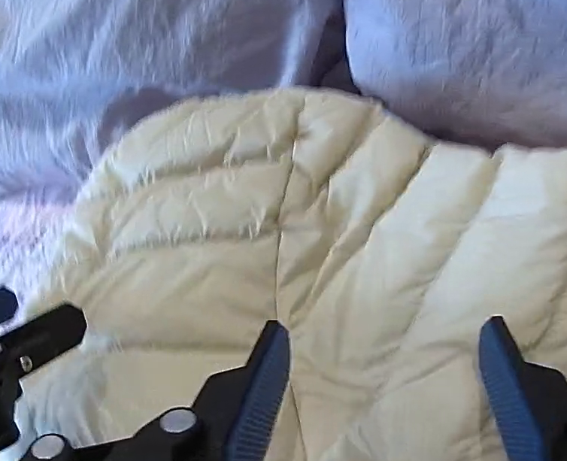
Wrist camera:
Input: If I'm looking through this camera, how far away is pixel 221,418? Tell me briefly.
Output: The picture puts pixel 221,418 at a depth of 8.2 centimetres.
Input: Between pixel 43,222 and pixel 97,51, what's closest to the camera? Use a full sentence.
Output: Between pixel 97,51 and pixel 43,222, the nearer to the camera turns out to be pixel 97,51.
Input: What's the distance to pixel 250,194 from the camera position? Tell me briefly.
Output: Looking through the camera, pixel 250,194 is about 19.7 centimetres away.
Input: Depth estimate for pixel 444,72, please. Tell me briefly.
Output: Pixel 444,72 is at a depth of 23.3 centimetres.
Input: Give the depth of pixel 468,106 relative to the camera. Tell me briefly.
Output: From the lens, pixel 468,106 is about 23.6 centimetres away.
